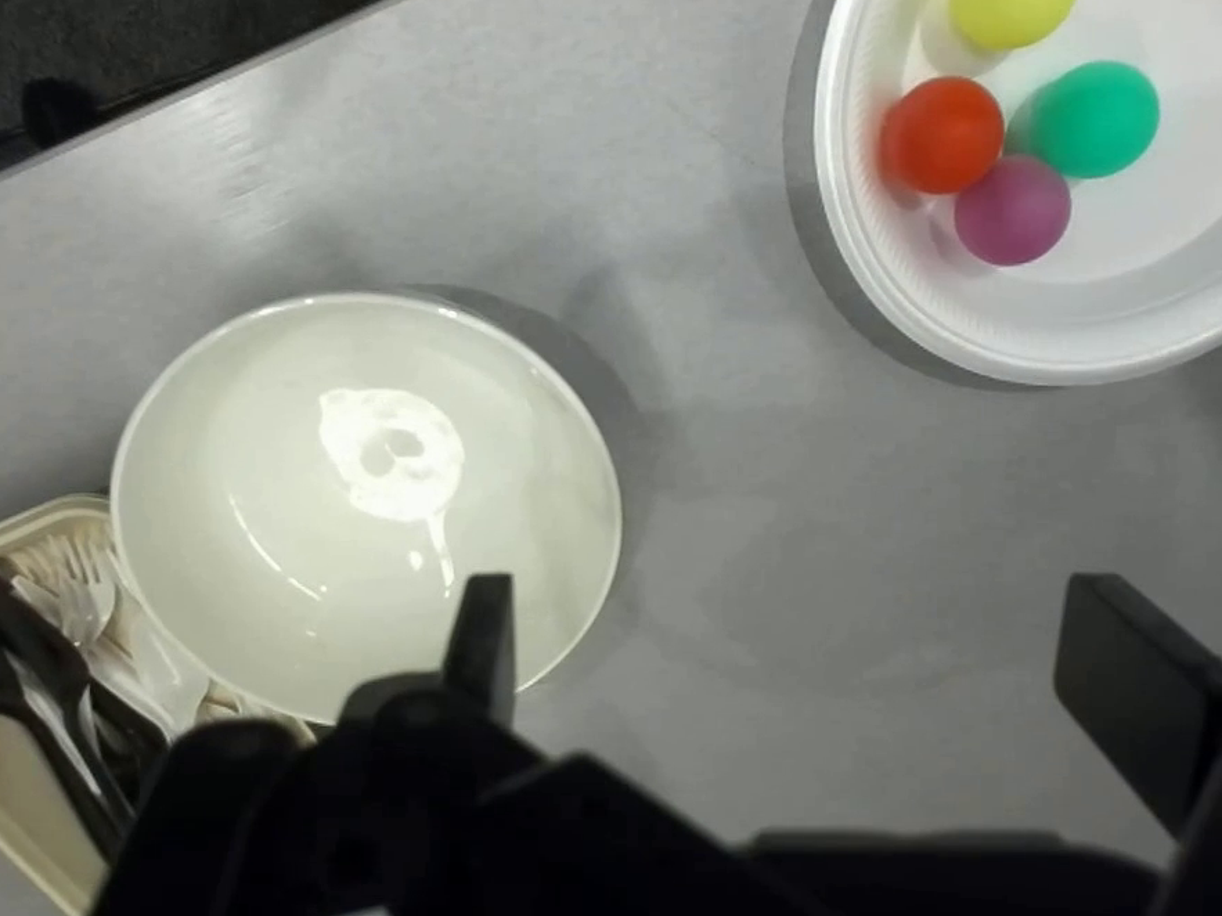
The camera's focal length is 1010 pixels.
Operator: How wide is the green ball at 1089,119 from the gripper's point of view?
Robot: 4.1 centimeters
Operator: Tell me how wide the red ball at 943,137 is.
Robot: 4.2 centimeters
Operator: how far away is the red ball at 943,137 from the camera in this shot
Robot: 34.2 centimeters
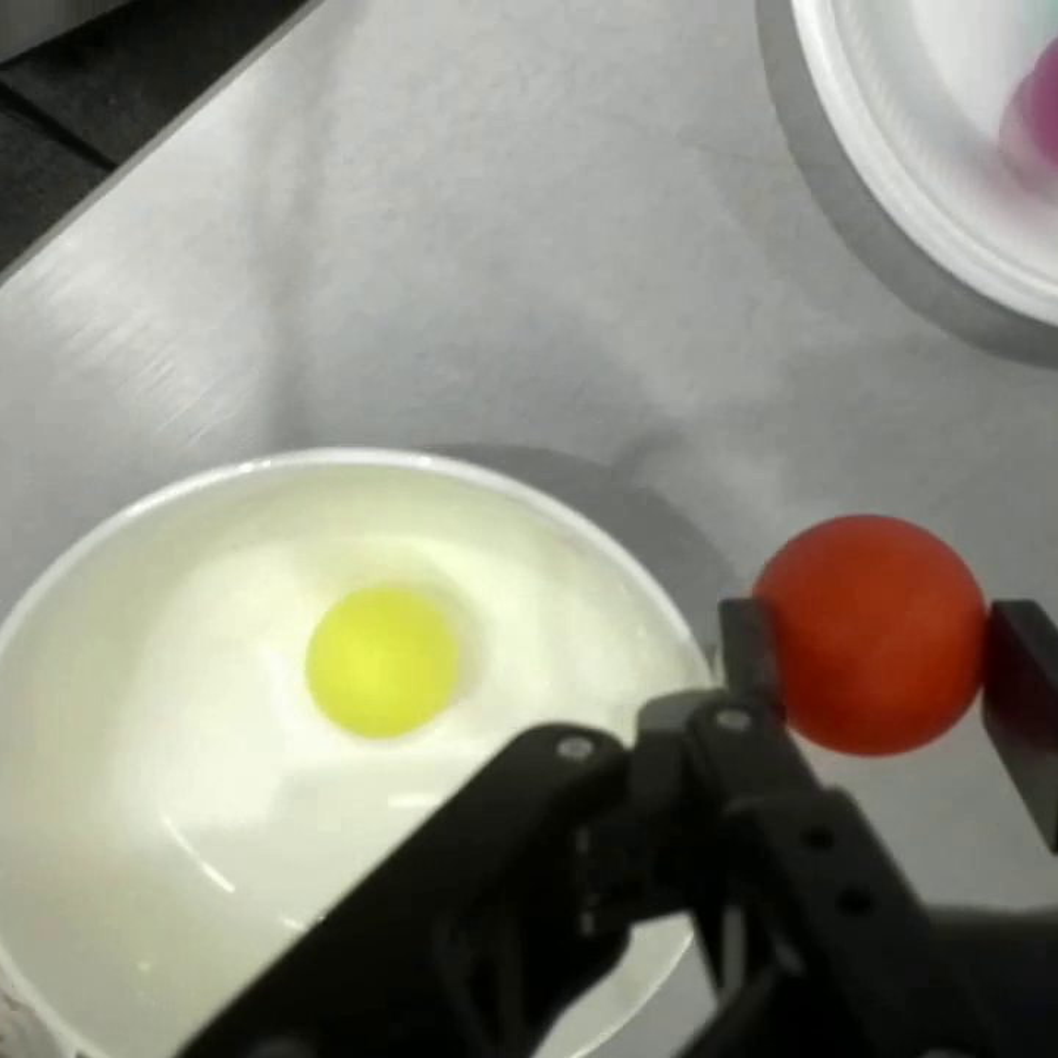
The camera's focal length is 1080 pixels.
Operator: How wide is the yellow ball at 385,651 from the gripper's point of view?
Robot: 3.8 centimeters
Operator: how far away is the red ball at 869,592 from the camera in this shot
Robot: 16.5 centimeters
